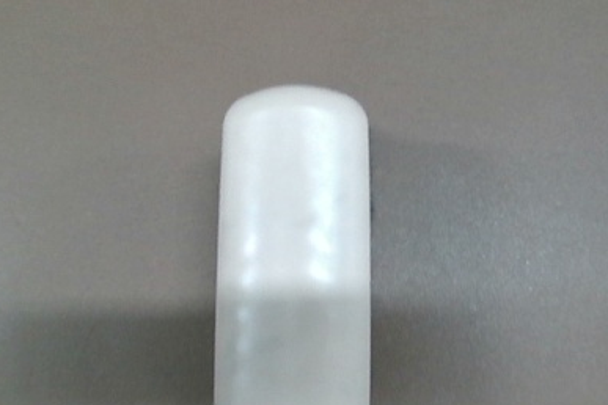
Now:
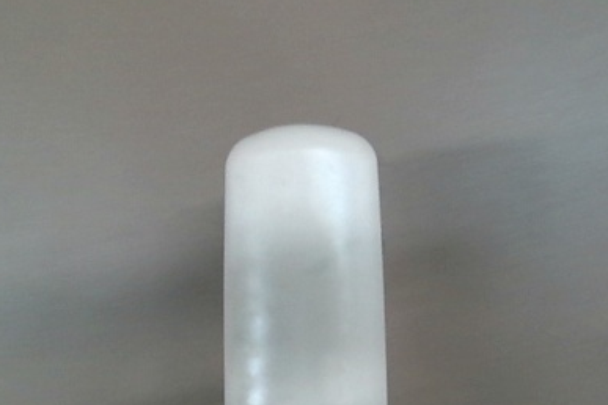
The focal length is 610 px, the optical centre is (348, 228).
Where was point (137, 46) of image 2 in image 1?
out of view
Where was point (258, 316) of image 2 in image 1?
moved
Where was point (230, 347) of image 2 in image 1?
moved
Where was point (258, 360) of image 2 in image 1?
moved
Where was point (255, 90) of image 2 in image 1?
out of view
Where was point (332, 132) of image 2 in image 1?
moved
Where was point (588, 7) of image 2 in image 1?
out of view
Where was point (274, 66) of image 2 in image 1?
out of view
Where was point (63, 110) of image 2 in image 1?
out of view
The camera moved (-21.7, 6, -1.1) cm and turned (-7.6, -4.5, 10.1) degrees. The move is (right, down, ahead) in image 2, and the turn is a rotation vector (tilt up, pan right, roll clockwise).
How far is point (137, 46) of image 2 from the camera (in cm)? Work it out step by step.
Same point in image 1: out of view, so can't triangulate
Estimated depth: about 24.4 cm
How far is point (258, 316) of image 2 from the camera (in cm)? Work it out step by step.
Same point in image 1: it moved, so can't triangulate
Estimated depth: about 14.2 cm
